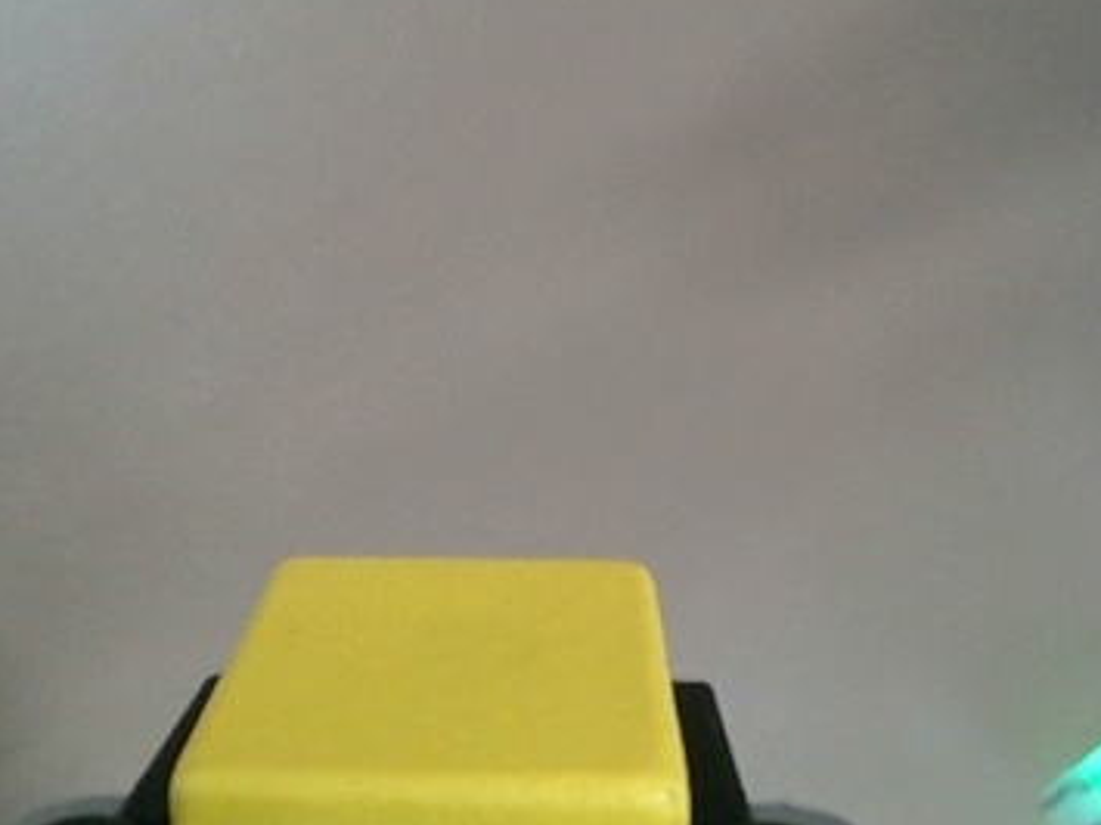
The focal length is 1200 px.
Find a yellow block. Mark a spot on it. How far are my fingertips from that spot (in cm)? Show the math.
Where the fingertips would meet: pixel (465, 749), depth ≈ 16.4 cm
Yellow block: pixel (429, 789), depth ≈ 12.3 cm
Forward = object depth − fingertip depth = 12.3 − 16.4 = -4.1 cm
Right of the fingertips ≈ -0.1 cm
Down from the fingertips ≈ -1.1 cm
Total distance = √(forward² + right² + down²) = √((-4.1)² + (-0.1)² + (-1.1)²) = 4.2 cm
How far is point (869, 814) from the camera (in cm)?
62.3
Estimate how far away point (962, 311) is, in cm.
50.9
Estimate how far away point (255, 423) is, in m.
0.516
